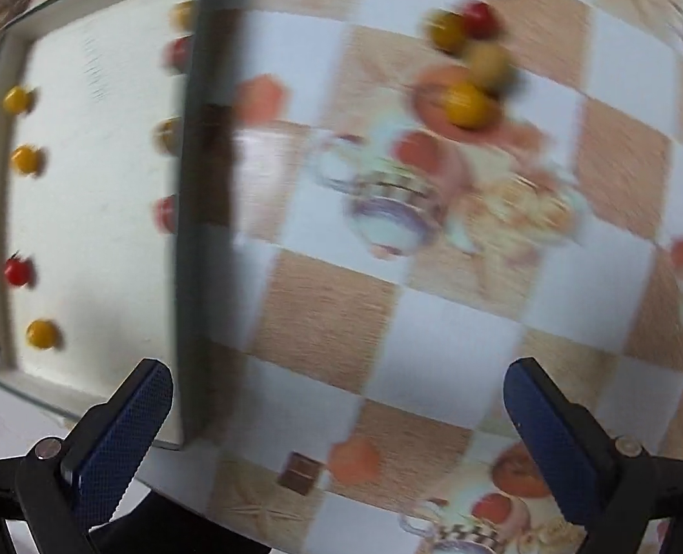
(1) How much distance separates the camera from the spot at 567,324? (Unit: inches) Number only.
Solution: 7.1
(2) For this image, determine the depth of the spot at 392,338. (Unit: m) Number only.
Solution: 0.198
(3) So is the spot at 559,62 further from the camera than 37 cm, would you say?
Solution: Nope.
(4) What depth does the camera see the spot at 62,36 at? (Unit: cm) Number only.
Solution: 21.0
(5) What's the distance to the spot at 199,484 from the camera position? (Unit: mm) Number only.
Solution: 220
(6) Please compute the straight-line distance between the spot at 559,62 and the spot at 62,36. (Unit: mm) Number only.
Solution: 348
